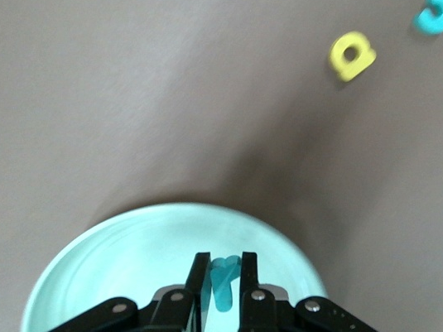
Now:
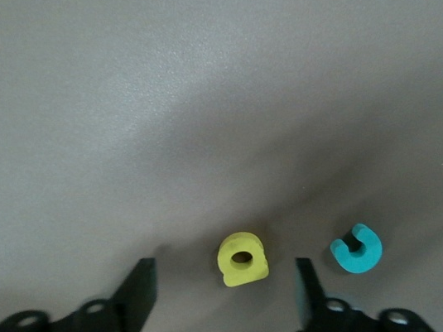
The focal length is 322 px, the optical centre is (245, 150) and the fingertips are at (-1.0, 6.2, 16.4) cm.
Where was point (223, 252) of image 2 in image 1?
[335, 52]
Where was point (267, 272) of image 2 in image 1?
[375, 54]
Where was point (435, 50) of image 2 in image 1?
out of view
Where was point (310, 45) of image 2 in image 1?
out of view
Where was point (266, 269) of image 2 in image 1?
[373, 52]
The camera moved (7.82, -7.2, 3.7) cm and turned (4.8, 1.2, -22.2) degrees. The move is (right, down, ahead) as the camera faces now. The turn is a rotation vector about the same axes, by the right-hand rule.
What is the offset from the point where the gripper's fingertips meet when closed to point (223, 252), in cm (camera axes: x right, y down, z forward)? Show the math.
Same point in image 1: (335, 52)
Lens distortion: small
Without the rotation = (335, 52) rotated by (-4.8, -1.2, 22.2) degrees = (351, 119)
Disparity in y = 119 − 252 = -133 px
Pixels from centre = 119 − 150 = -31 px
Depth = (focal length × move down − pixels from centre × move ahead) / disparity = (322 × (-7.2) − (-31) × 3.7) / (-133) = (-2318.4 − (-114.7)) / (-133) = -2203.7 / (-133) = 16.6 cm
Right of the camera = (x − centre x) × depth / focal length = (223 − 245) × 16.6 / 322 = -1.1 cm
Down from the camera = (y − centre y) × depth / focal length = (252 − 150) × 16.6 / 322 = 5.3 cm
From the fingertips = (right, down, depth) − fingertips = (-1.1, 5.3, 16.6) − (-1.0, 6.2, 16.4) = (-0.1, -0.9, 0.2) cm
Between the fingers? yes
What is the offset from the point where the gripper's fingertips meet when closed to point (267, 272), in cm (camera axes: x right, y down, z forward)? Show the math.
Same point in image 1: (375, 54)
Lens distortion: small
Without the rotation = (375, 54) rotated by (-4.8, -1.2, 22.2) degrees = (386, 136)
Disparity in y = 136 − 272 = -136 px
Pixels from centre = 136 − 150 = -14 px
Depth = (focal length × move down − pixels from centre × move ahead) / disparity = (322 × (-7.2) − (-14) × 3.7) / (-136) = (-2318.4 − (-51.8)) / (-136) = -2266.6 / (-136) = 16.7 cm
Right of the camera = (x − centre x) × depth / focal length = (267 − 245) × 16.7 / 322 = 1.1 cm
Down from the camera = (y − centre y) × depth / focal length = (272 − 150) × 16.7 / 322 = 6.3 cm
From the fingertips = (right, down, depth) − fingertips = (1.1, 6.3, 16.7) − (-1.0, 6.2, 16.4) = (2.1, 0.1, 0.3) cm
Between the fingers? maybe
